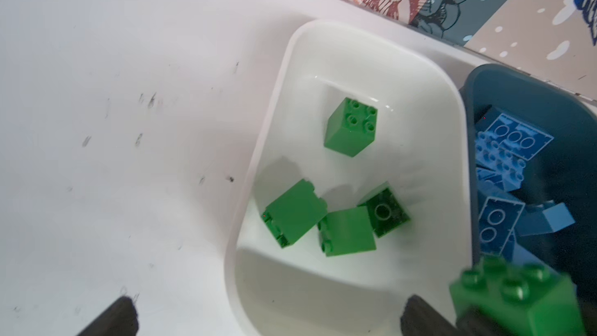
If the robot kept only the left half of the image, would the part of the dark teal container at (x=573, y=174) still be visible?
No.
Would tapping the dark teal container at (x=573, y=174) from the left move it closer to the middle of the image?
No.
